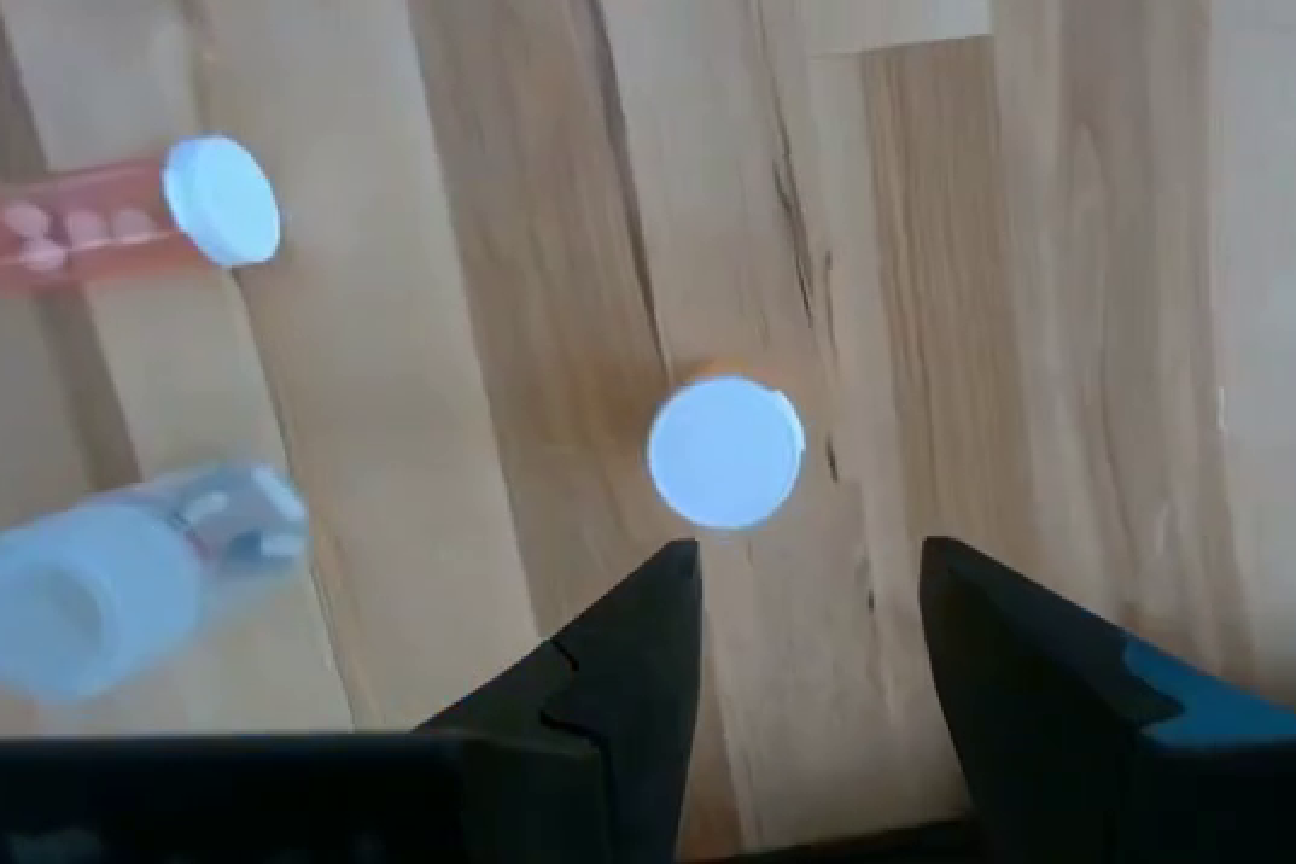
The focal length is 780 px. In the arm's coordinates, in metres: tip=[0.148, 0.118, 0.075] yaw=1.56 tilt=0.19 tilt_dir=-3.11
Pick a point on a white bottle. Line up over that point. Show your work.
White bottle: pixel (92, 590)
Where the gripper would land: (793, 448)
Gap right in the picture ≈ -0.124 m
Gap up in the picture ≈ -0.012 m
Picture right, in the arm's axes = (cos(yaw), sin(yaw)) = (cos(1.56), sin(1.56)) = (0.011, 1.000)
Picture up, in the arm's axes = (-sin(yaw), cos(yaw)) = (-1.000, 0.011)
Move = gap right * picture right + gap up * picture up = -0.124 * (0.011, 1.000) + (-0.012) * (-1.000, 0.011) = (0.011, -0.124) m
Goal = tip + move = (0.148, 0.118) + (0.011, -0.124) = (0.159, -0.006) m
Distance to move = sqrt(0.011^2 + (-0.124)^2) = 0.124 m
Already lined up (within 0.02 m)? 0.124 >= 0.02, so no
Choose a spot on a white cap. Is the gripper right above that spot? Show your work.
White cap: pixel (725, 438)
Where the gripper would land: (793, 448)
Gap right in the picture ≈ -0.015 m
Gap up in the picture ≈ 0.014 m
Picture right, in the arm's axes = (cos(yaw), sin(yaw)) = (cos(1.56), sin(1.56)) = (0.011, 1.000)
Picture up, in the arm's axes = (-sin(yaw), cos(yaw)) = (-1.000, 0.011)
Move = gap right * picture right + gap up * picture up = -0.015 * (0.011, 1.000) + 0.014 * (-1.000, 0.011) = (-0.014, -0.015) m
Goal = tip + move = (0.148, 0.118) + (-0.014, -0.015) = (0.134, 0.103) m
Distance to move = sqrt((-0.014)^2 + (-0.015)^2) = 0.021 m
Lined up (within 0.02 m)? 0.021 >= 0.02, so no
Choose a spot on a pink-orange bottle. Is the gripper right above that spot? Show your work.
Pink-orange bottle: pixel (211, 216)
Where the gripper would land: (793, 448)
Gap right in the picture ≈ -0.123 m
Gap up in the picture ≈ 0.054 m
Picture right, in the arm's axes = (cos(yaw), sin(yaw)) = (cos(1.56), sin(1.56)) = (0.011, 1.000)
Picture up, in the arm's axes = (-sin(yaw), cos(yaw)) = (-1.000, 0.011)
Move = gap right * picture right + gap up * picture up = -0.123 * (0.011, 1.000) + 0.054 * (-1.000, 0.011) = (-0.055, -0.122) m
Goal = tip + move = (0.148, 0.118) + (-0.055, -0.122) = (0.093, -0.004) m
Distance to move = sqrt((-0.055)^2 + (-0.122)^2) = 0.134 m
Lined up (within 0.02 m)? 0.134 >= 0.02, so no
